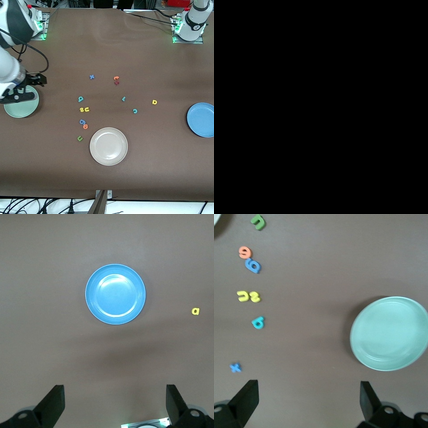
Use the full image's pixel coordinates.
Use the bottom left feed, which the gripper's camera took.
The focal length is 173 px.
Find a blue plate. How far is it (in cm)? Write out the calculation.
Location: (115, 293)
Endpoints: (85, 294), (145, 294)
Apparent size = 145 - 85 = 60 px
Physical size ≈ 19.9 cm
Distance = focal length × physical size / apparent size = 173 × 19.9 / 60 = 57.4 cm
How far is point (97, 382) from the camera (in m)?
0.648
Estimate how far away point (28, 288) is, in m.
0.574
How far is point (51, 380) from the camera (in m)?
0.640
